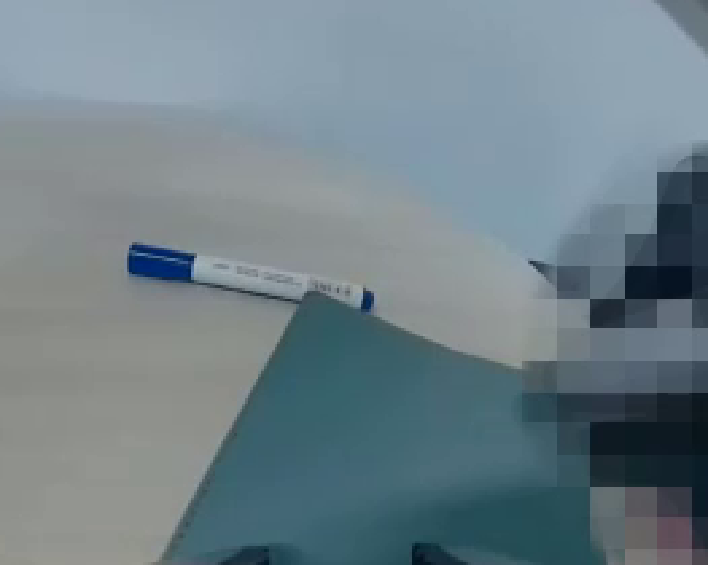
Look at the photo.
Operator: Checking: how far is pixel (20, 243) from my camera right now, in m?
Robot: 0.223 meters
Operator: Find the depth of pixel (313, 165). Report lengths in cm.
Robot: 55.8 centimeters
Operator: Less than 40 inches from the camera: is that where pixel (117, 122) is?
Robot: yes
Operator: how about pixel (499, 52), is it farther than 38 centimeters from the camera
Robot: yes
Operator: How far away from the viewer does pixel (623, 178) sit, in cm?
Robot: 107.8 centimeters
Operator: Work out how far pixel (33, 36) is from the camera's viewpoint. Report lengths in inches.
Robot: 22.7 inches
